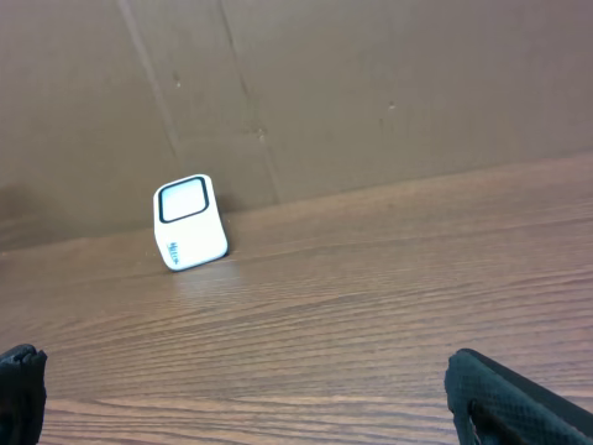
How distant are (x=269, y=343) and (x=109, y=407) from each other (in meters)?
0.155

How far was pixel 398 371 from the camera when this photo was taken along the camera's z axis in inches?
12.39

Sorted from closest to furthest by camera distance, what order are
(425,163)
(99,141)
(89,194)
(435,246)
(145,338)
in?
(145,338), (435,246), (425,163), (99,141), (89,194)

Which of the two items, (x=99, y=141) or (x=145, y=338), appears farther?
(x=99, y=141)

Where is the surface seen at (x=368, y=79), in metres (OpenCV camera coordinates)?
(0.096, -0.193, 0.552)

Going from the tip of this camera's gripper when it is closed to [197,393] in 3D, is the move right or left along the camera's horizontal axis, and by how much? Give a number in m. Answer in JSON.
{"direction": "left", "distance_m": 0.076}

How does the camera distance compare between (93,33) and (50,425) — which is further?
(93,33)

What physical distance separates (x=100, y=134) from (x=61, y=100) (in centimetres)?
8.2

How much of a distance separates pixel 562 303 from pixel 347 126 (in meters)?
0.348

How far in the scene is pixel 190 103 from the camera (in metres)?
0.601

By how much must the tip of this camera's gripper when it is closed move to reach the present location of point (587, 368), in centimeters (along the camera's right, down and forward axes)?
(20.1, 6.3, 19.0)

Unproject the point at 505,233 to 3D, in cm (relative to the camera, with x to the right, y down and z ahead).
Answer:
(21.7, 1.1, 44.1)

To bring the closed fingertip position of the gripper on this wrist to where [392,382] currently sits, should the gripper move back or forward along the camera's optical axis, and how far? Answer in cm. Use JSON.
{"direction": "forward", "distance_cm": 21.2}

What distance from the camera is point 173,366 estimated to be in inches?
14.64

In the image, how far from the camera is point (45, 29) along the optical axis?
0.574 meters

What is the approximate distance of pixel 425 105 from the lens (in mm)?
559

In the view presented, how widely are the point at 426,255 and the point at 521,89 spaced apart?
10.59 inches

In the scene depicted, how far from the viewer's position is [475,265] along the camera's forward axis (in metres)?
0.405

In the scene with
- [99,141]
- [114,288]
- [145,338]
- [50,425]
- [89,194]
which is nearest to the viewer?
[50,425]

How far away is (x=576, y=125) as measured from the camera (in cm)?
54.7

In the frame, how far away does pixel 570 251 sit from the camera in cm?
39.3

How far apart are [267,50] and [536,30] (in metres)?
0.328

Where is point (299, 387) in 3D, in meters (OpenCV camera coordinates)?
(0.002, 0.131, 0.321)

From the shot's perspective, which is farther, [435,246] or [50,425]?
[435,246]

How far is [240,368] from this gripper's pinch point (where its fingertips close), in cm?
27.8

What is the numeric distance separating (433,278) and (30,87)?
67.8 centimetres

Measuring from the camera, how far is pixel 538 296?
0.351 m
